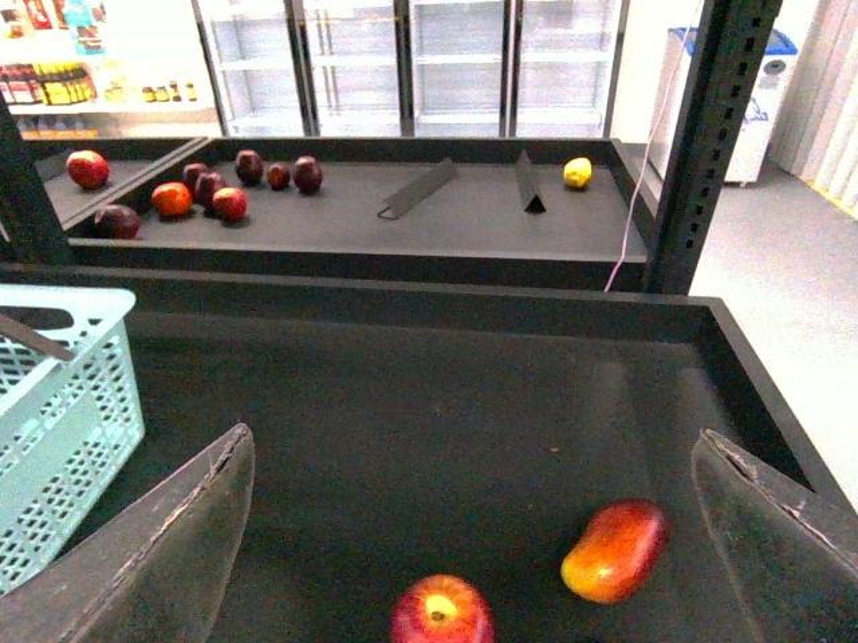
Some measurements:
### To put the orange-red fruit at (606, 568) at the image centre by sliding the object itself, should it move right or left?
left

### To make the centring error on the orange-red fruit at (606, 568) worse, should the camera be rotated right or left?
left

